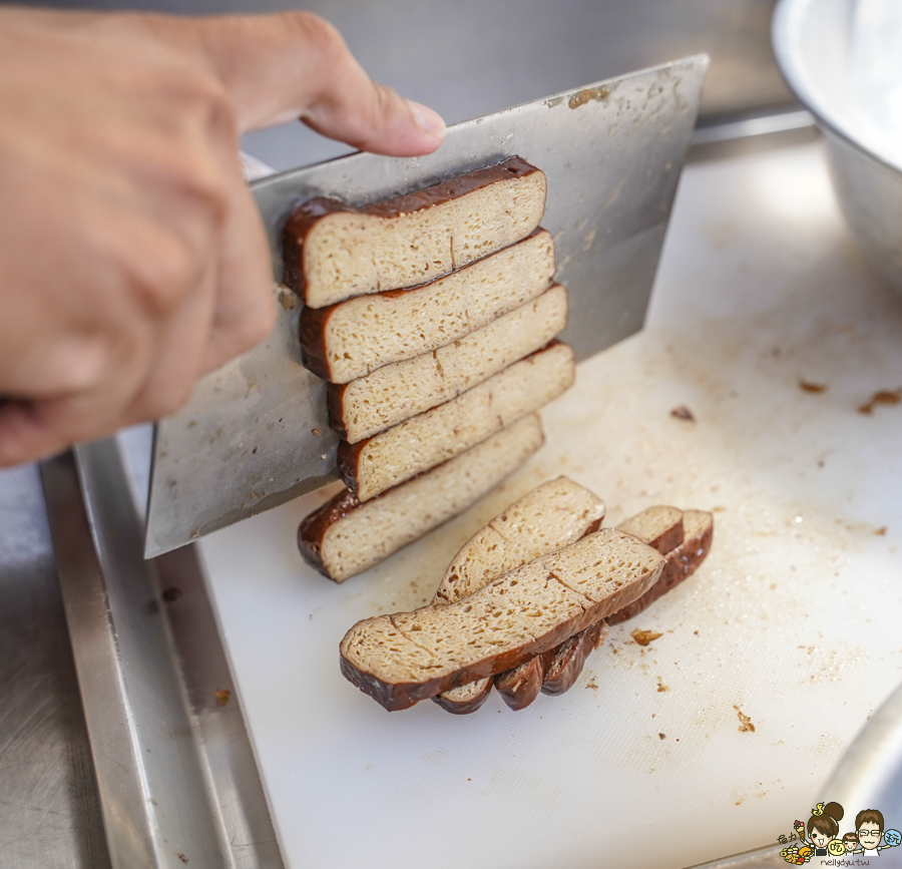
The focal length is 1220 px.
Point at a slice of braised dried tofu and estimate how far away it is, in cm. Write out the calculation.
Location: (497, 621)
Edge pixels: (350, 679), (659, 555)
Size in the image = √((659 - 350)² + (679 - 555)²) = 333 px
Actual size ≈ 9.1 cm
Distance from the camera = focal length · actual size / size in the image = 1220 · 9.1 / 333 = 33.3 cm
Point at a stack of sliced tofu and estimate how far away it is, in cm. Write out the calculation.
Location: (425, 350)
Edge pixels: (374, 563), (470, 172)
Size in the image = √((470 - 374)² + (563 - 172)²) = 403 px
Actual size ≈ 11.4 cm
Distance from the camera = focal length · actual size / size in the image = 1220 · 11.4 / 403 = 34.5 cm
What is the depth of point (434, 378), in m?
0.349
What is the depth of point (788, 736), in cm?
33.3
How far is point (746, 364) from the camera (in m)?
0.439
